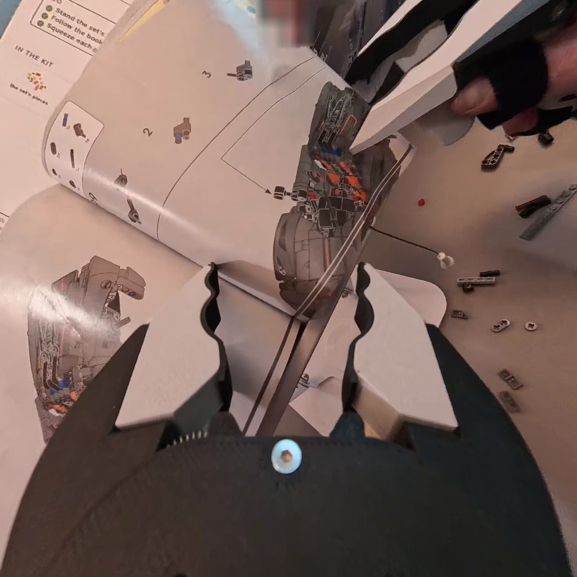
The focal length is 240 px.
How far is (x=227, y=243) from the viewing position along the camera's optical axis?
5.39 inches

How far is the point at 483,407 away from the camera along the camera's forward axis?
6.2cm

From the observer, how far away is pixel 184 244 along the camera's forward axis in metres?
0.143

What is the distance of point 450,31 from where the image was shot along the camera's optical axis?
0.164m

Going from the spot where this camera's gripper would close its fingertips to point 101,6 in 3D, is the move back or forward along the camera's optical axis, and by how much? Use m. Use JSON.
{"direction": "forward", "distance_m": 0.029}

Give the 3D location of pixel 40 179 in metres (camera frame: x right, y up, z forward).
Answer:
(-0.177, 0.078, 0.172)

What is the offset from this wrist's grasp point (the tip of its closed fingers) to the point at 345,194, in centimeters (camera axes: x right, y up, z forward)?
(3.6, 4.4, 0.1)

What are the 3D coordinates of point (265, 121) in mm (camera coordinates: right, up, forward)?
(-14, 104, 151)

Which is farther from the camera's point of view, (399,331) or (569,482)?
(569,482)

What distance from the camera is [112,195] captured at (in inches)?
5.64

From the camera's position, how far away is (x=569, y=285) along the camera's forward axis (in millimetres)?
218

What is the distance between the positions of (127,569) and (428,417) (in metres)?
0.064

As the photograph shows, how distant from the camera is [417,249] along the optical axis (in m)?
0.314

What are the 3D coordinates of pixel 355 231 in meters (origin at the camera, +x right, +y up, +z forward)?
(0.041, 0.035, 0.149)

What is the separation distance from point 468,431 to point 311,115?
18.4cm

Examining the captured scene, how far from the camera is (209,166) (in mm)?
140

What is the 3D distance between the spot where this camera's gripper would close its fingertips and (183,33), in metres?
0.163

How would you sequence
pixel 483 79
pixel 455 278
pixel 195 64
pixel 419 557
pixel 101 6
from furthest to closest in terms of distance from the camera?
pixel 455 278 → pixel 101 6 → pixel 195 64 → pixel 483 79 → pixel 419 557

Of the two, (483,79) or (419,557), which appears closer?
(419,557)

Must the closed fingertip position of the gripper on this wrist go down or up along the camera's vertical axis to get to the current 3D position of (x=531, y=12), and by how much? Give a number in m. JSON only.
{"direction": "up", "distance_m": 0.101}

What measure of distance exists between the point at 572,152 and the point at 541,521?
0.365 meters

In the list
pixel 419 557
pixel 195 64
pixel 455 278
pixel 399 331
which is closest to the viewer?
pixel 419 557

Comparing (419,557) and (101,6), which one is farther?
(101,6)

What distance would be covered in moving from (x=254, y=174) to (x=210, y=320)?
93mm

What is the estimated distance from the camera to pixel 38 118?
17.4cm

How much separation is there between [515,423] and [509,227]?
0.194 meters

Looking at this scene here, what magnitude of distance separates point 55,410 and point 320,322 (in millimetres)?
176
